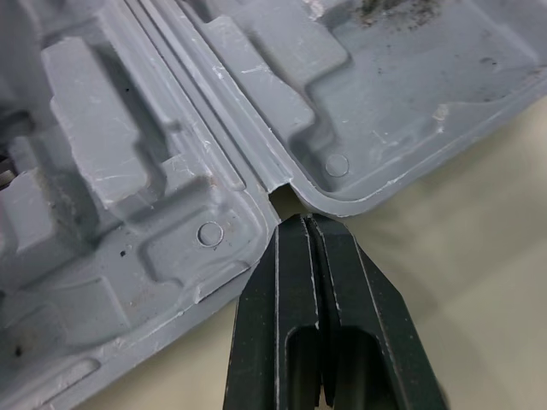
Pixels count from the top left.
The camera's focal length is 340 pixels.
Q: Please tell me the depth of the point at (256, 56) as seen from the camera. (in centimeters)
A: 11.4 centimeters
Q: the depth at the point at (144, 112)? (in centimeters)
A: 11.5 centimeters
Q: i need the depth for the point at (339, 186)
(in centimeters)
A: 10.8 centimeters
